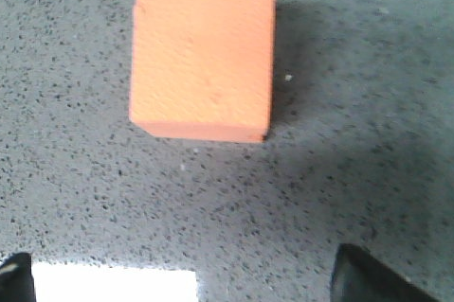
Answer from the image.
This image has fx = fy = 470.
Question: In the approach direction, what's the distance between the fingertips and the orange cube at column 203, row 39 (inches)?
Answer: 4.2

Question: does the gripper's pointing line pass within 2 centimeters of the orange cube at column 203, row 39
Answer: Nope.

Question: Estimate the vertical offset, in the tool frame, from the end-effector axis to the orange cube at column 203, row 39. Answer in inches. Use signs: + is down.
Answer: -1.9

